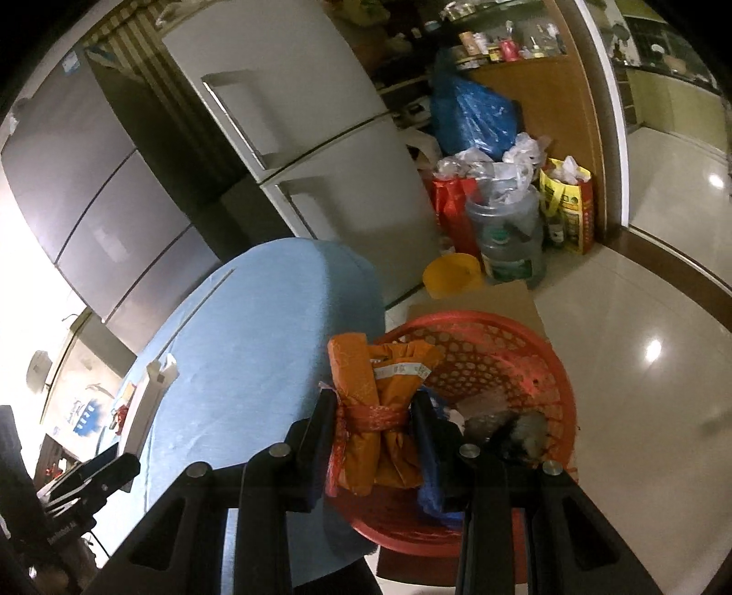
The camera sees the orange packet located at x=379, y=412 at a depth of 10.5 cm.
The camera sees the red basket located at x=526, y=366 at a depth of 24.5 cm.
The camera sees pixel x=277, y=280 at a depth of 45.0 cm.
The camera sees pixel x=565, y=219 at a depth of 82.0 cm.
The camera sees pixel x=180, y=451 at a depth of 27.2 cm.
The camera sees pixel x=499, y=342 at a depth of 27.1 cm.
